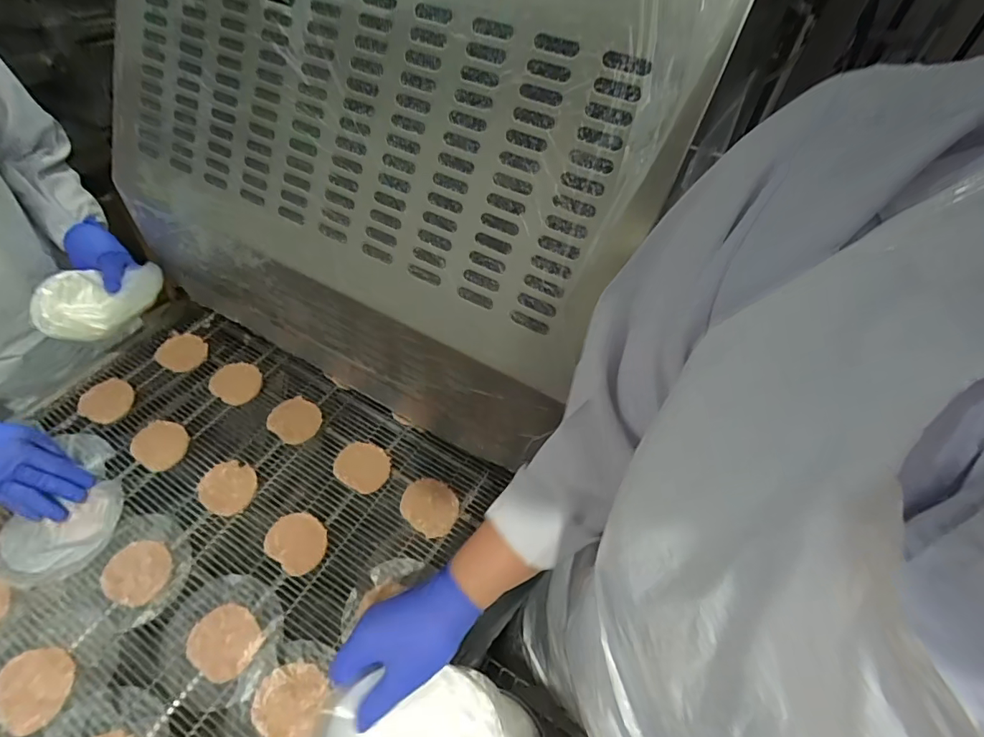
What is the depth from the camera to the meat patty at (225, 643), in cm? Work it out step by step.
Opposite edges: (195, 668), (253, 614)
True size across the view ≈ 8.2 cm
Size in pixels = √((253 − 195)² + (668 − 614)²) = 79 px
Focal length ≈ 480 px
Distance from the camera = focal length × true size / size in pixels = 480 × 8.2 / 79 = 49.8 cm
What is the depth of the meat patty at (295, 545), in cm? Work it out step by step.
Opposite edges: (317, 518), (276, 562)
True size across the view ≈ 7.0 cm
Size in pixels = √((317 − 276)² + (562 − 518)²) = 60 px
Distance from the camera = focal length × true size / size in pixels = 480 × 7.0 / 60 = 56.0 cm
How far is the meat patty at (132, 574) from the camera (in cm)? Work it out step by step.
Opposite edges: (100, 574), (172, 574)
True size across the view ≈ 8.0 cm
Size in pixels = 172 − 100 = 72 px
Distance from the camera = focal length × true size / size in pixels = 480 × 8.0 / 72 = 53.3 cm
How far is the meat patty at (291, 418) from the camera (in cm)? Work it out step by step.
Opposite edges: (313, 402), (281, 441)
True size across the view ≈ 6.8 cm
Size in pixels = √((313 − 281)² + (441 − 402)²) = 50 px
Distance from the camera = focal length × true size / size in pixels = 480 × 6.8 / 50 = 65.3 cm
